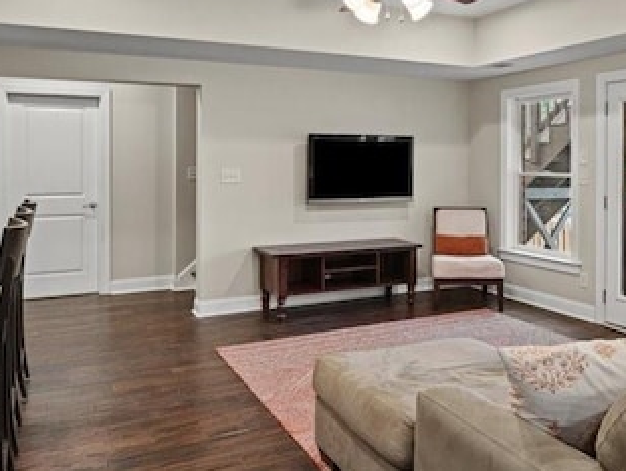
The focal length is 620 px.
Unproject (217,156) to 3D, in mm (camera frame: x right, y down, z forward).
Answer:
(-811, -703, 5477)

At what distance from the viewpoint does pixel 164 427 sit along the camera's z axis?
11.0ft

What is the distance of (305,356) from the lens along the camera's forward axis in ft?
14.4

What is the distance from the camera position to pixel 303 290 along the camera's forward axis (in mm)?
5582

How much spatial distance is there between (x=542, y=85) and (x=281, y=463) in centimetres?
407

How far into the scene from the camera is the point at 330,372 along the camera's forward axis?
268 centimetres

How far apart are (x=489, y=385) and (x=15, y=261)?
1.92 metres

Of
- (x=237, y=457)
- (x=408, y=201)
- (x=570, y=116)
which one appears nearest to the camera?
(x=237, y=457)

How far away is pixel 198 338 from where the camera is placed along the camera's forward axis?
489 centimetres

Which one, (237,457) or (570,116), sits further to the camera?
(570,116)

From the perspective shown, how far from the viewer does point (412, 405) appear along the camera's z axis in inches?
88.4

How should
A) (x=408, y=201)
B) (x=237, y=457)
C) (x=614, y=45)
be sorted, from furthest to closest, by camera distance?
(x=408, y=201) → (x=614, y=45) → (x=237, y=457)

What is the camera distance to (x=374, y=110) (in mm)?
6019

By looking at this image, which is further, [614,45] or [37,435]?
[614,45]

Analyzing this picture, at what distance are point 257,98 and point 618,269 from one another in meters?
3.38

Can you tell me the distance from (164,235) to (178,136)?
1.05 meters

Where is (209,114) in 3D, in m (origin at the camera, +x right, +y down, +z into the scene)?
(-0.88, -1.06, 5.42)

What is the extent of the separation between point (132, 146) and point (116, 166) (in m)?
0.26

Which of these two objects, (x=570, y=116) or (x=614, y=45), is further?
(x=570, y=116)

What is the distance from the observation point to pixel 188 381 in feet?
13.1

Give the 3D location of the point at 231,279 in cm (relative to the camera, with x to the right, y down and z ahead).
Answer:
(-69, 37, 564)

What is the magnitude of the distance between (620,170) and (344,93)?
258 centimetres

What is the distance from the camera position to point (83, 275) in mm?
6533
